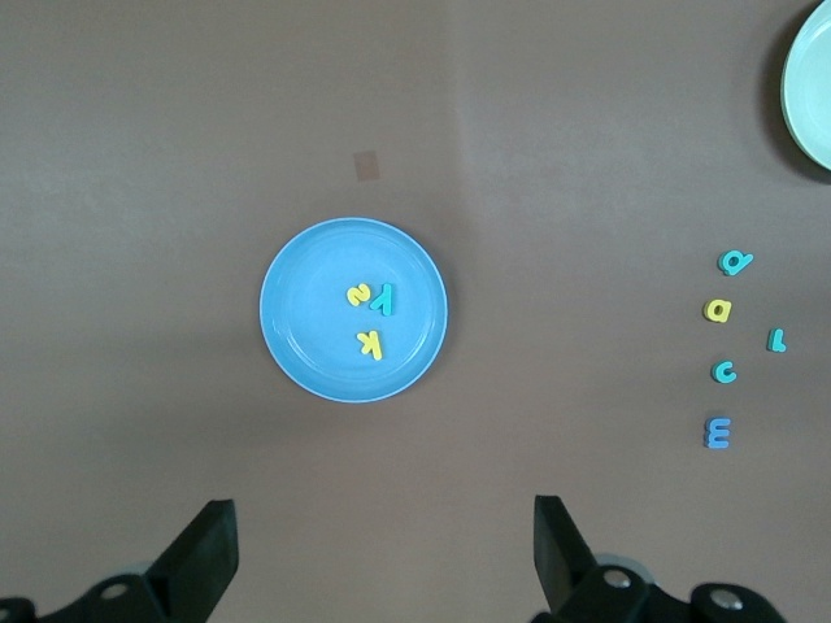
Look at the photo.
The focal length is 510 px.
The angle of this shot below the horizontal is 82°.
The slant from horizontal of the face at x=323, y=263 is 8°.
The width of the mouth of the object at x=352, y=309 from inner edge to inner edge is 18.7 cm.
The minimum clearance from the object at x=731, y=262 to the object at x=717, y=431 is 16.5 cm.
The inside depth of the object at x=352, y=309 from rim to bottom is 1.8 cm.
